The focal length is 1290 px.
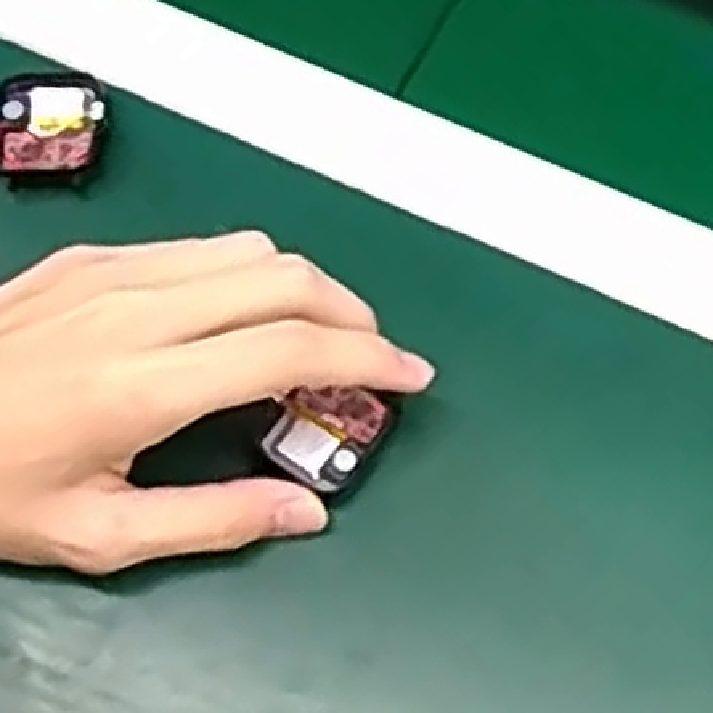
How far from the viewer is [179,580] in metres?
0.42

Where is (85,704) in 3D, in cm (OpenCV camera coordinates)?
(-7.9, 10.4, 40.4)

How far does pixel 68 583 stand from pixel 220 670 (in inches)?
2.22

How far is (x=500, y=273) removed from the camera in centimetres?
45.7

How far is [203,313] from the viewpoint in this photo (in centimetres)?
39.0

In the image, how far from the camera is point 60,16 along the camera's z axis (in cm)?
51.6

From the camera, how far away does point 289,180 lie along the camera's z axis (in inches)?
18.86

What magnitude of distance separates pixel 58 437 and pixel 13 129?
0.493 feet

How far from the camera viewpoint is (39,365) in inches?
15.25

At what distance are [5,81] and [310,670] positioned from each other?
24.2 centimetres

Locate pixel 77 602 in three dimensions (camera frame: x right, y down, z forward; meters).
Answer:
(-0.085, 0.076, 0.418)

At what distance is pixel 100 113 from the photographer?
19.05 inches

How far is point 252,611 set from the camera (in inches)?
16.18

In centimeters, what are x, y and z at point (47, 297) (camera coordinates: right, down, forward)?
(-9.1, -1.8, 40.4)

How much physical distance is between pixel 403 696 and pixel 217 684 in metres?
0.06

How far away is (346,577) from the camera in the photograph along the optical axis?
41.5cm
